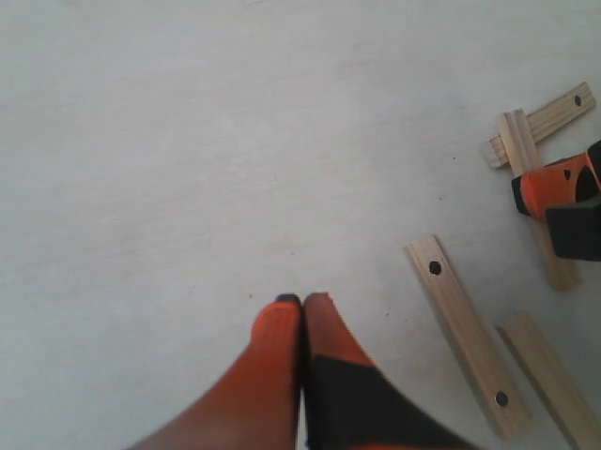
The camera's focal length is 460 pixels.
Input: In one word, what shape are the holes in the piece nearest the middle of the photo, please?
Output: Round
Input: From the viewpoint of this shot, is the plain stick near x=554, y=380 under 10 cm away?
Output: no
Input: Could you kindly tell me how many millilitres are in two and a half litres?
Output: 2,500 millilitres
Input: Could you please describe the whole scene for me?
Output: A pale, flat surface fills most of the view, with several light wooden sticks towards the right side. An orange and black gripper reaches in from the bottom edge, and another orange and black tool at the right edge is gripping one of the sticks.
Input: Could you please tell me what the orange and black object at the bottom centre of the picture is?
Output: A robot gripper
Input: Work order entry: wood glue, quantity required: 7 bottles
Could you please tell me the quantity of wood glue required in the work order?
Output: The work order calls for 7 bottles of wood glue.
